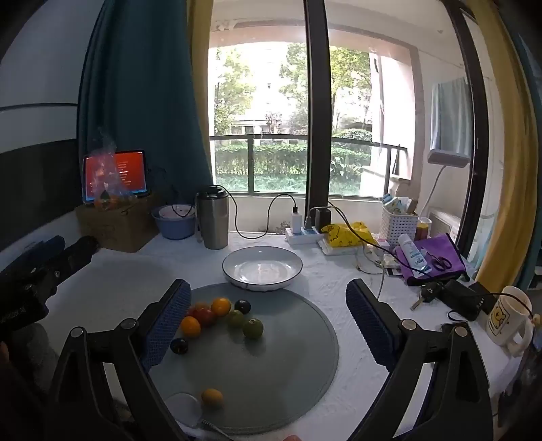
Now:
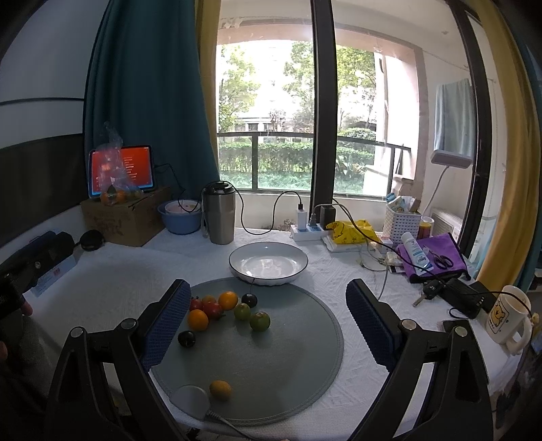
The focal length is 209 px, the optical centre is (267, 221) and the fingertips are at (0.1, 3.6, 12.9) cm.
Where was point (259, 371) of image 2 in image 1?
[253, 378]
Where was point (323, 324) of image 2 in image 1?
[318, 329]
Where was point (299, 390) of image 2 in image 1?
[294, 398]
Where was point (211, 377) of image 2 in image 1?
[203, 385]
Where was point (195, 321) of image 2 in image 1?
[188, 328]
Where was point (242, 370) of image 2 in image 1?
[235, 378]
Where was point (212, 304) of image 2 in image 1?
[205, 310]
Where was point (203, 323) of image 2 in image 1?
[195, 330]
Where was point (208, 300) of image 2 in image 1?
[201, 306]
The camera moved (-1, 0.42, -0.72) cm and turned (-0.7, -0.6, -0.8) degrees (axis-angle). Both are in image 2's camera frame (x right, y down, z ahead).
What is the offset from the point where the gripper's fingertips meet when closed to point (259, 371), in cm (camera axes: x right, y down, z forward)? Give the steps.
In image 1: (253, 378)
Lens distortion: too large to triangulate
Depth by eye ~ 22.8 cm
Right of the camera ~ -1.1 cm
Down from the camera ~ 20.1 cm
From the fingertips = (right, down, depth) - fingertips = (-1.1, 20.1, 22.8) - (0.1, 3.6, 12.9) = (-1.2, 16.5, 9.9) cm
If I closed now, would that point be between the fingertips? no
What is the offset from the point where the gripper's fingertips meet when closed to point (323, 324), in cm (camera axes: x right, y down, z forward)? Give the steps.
In image 1: (318, 329)
Lens distortion: too large to triangulate
Depth by eye ~ 31.1 cm
Right of the camera ~ 9.3 cm
Down from the camera ~ 17.2 cm
From the fingertips = (right, down, depth) - fingertips = (9.3, 17.2, 31.1) - (0.1, 3.6, 12.9) = (9.2, 13.6, 18.2) cm
If I closed now, would that point be between the fingertips? no
